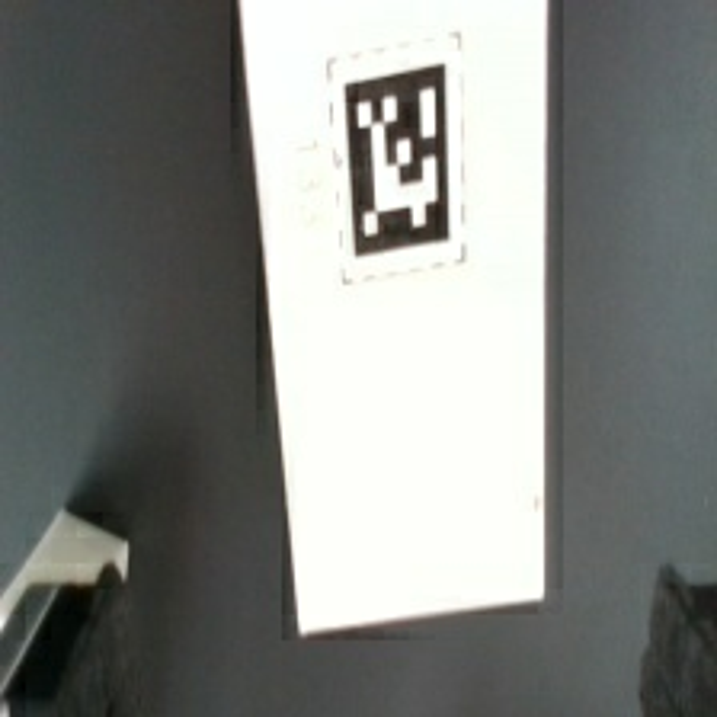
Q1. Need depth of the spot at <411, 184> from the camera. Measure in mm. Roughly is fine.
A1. 108 mm

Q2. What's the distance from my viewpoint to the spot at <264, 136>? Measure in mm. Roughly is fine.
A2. 107 mm

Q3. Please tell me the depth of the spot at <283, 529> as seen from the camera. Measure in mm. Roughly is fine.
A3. 152 mm

